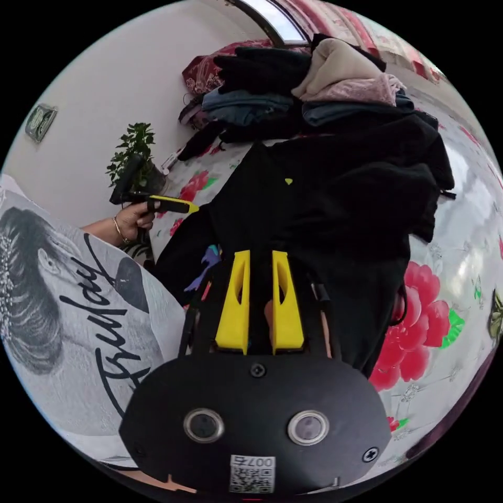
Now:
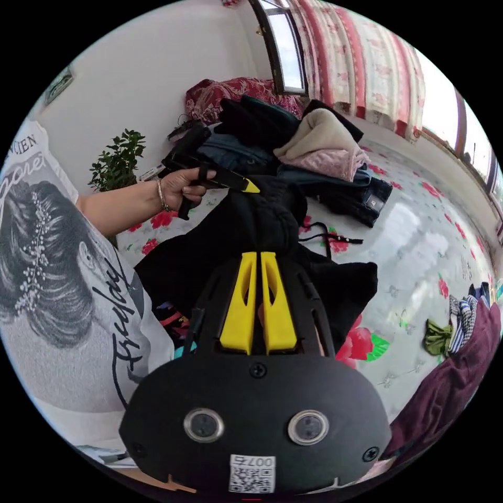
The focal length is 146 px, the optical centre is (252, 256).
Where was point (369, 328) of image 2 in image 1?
[447, 302]
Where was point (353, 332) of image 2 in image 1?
[431, 308]
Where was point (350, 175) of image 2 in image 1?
[391, 99]
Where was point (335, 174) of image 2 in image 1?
[373, 99]
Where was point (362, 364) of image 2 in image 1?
[436, 353]
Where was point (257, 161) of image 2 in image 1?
[275, 108]
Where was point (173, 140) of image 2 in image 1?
[184, 121]
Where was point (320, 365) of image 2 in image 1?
on the gripper
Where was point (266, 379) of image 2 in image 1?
on the gripper
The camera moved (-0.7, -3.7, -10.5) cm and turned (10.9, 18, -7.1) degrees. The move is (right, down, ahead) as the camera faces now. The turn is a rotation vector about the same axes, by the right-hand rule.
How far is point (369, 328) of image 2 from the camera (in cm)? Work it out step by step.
Same point in image 1: (447, 302)
Lens distortion: too large to triangulate
Depth by eye ≈ 29.8 cm
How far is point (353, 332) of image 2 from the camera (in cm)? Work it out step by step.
Same point in image 1: (431, 308)
Lens distortion: too large to triangulate
Depth by eye ≈ 30.3 cm
